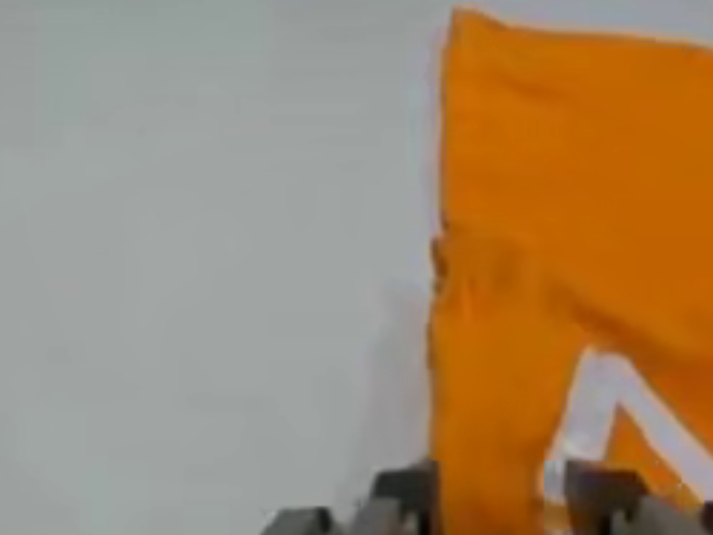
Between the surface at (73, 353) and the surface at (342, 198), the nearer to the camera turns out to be the surface at (73, 353).
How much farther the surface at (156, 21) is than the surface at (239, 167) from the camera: 4.1 inches.
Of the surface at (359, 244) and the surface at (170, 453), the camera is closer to the surface at (170, 453).
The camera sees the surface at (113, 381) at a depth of 10.4 inches.
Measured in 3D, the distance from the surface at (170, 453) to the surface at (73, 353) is 1.9 inches.
